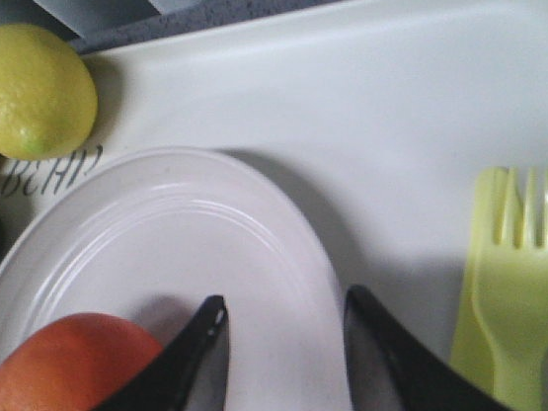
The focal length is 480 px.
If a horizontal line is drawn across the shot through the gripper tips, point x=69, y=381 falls below it.
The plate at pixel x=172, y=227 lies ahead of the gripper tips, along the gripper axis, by 109 mm.
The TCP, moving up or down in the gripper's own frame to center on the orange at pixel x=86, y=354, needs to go 34 mm down.
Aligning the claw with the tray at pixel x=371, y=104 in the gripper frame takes 35 mm to the right and 36 mm up.
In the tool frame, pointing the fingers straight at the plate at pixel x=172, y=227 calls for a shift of 53 mm to the left and 23 mm down.
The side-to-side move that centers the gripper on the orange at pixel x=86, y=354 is 67 mm to the left.
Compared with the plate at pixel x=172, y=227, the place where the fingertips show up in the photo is lower.
